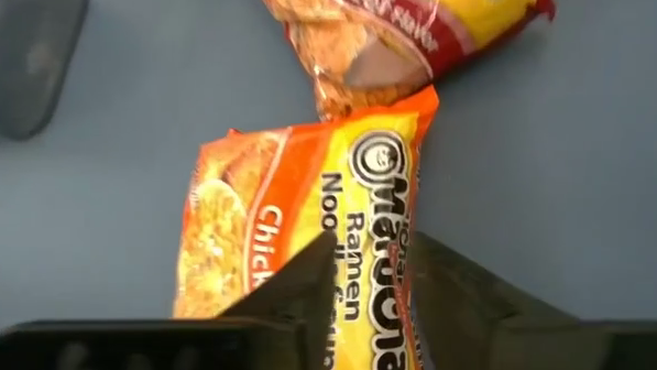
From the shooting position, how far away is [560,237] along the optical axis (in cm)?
14.0

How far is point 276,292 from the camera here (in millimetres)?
68

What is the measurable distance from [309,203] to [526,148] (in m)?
0.10

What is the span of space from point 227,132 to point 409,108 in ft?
0.34

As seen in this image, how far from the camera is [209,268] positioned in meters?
0.14

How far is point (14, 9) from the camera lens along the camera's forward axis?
21.6 cm

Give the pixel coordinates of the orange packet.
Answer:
(295, 216)

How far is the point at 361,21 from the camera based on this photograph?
148 millimetres

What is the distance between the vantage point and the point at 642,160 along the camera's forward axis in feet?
0.46

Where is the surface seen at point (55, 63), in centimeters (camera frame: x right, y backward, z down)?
(-18.2, -24.1, -8.1)

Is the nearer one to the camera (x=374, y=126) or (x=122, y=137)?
(x=374, y=126)

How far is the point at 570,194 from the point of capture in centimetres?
14.3

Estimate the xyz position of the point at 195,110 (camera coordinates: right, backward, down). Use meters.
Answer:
(-0.078, -0.210, -0.043)

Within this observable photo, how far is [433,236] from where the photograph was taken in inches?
6.09

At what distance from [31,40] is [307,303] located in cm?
26.7

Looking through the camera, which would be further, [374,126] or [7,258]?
[7,258]

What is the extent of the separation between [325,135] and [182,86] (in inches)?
4.87

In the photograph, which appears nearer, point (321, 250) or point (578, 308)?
point (321, 250)
